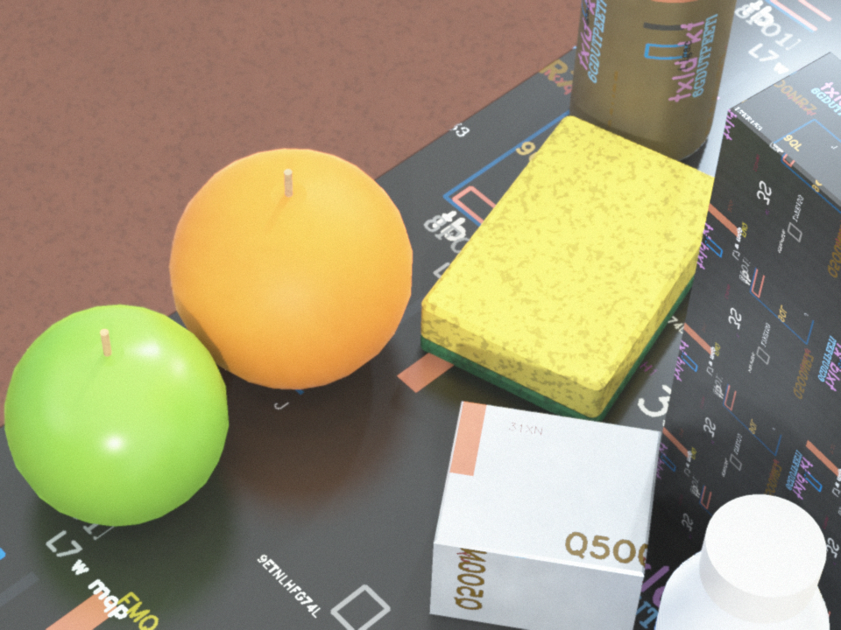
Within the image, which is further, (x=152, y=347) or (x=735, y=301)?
(x=152, y=347)

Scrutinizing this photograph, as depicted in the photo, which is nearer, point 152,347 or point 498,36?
point 152,347

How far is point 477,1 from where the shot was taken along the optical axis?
1793mm

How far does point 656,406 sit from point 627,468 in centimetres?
7.0

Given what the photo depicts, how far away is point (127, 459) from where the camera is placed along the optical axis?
60.0 centimetres

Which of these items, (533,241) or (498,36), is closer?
(533,241)

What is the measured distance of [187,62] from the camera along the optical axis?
1737 millimetres

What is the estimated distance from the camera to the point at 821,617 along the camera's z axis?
1.728 feet

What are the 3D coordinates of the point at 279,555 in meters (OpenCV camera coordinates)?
(-0.044, 0.075, 0.638)

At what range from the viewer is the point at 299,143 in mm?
1682

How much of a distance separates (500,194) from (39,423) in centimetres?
20.7

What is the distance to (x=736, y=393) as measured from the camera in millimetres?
578

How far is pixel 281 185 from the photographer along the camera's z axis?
2.091 ft

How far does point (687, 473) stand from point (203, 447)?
0.484ft

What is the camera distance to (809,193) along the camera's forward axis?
503 mm

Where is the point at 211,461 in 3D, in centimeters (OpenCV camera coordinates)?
(-6.4, 4.5, 62.3)

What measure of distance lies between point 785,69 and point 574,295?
0.162 meters
